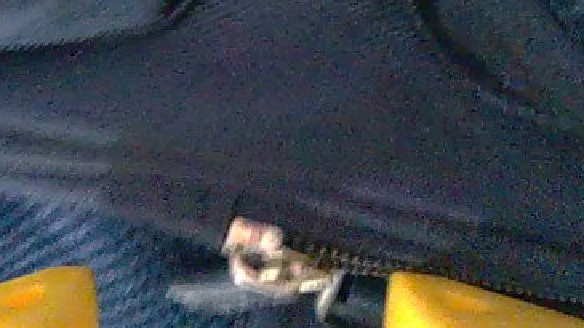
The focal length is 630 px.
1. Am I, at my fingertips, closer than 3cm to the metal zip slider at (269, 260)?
yes
